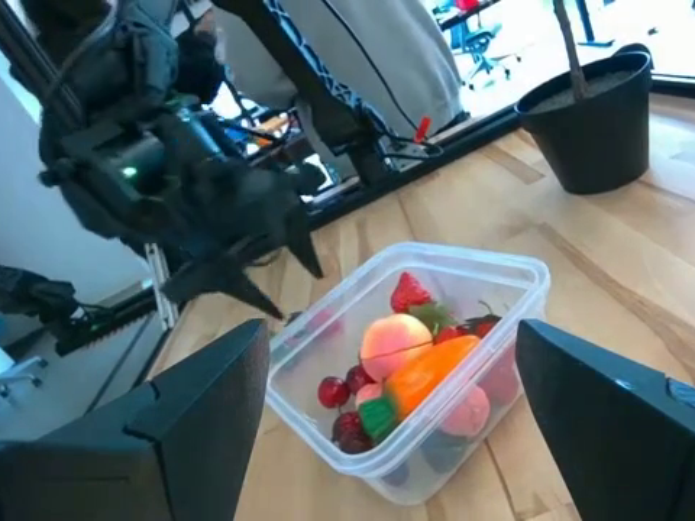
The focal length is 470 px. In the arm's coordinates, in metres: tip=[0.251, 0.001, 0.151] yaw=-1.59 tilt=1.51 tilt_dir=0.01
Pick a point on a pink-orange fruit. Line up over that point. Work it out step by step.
Pink-orange fruit: at (393, 340)
Going straight down, the gripper lands: below the image
Offset right in the image ≈ -0.044 m
Offset up in the image ≈ 0.175 m
Image right, in the arm's axes = (cos(yaw), sin(yaw)) = (cos(-1.59), sin(-1.59)) = (-0.019, -1.000)
Image up, in the arm's axes = (-sin(yaw), cos(yaw)) = (1.000, -0.019)
Move = offset right × image right + offset up × image up = -0.044 × (-0.019, -1.000) + 0.175 × (1.000, -0.019) = (0.176, 0.041) m
Target = tip + move = (0.251, 0.001) + (0.176, 0.041) = (0.427, 0.042) m
Distance to move = √(0.176² + 0.041²) = 0.181 m
Lined up already (within 0.02 m)? 0.181 ≥ 0.02, so no
